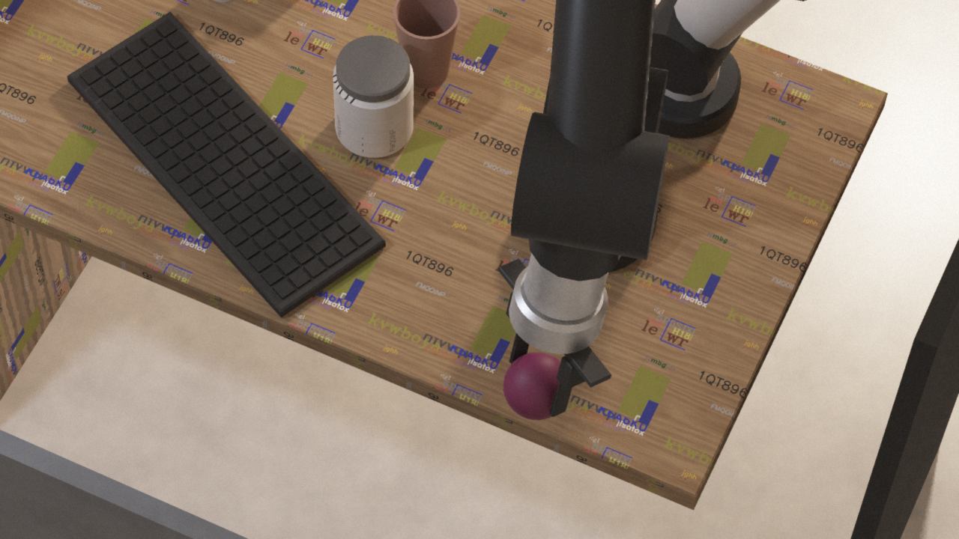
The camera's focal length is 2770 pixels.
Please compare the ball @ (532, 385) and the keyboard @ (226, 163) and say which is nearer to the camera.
The ball
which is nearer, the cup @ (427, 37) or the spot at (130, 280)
The cup @ (427, 37)
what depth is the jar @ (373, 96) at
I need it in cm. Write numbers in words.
Two hundred seventy centimetres
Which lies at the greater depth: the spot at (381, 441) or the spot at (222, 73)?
The spot at (381, 441)
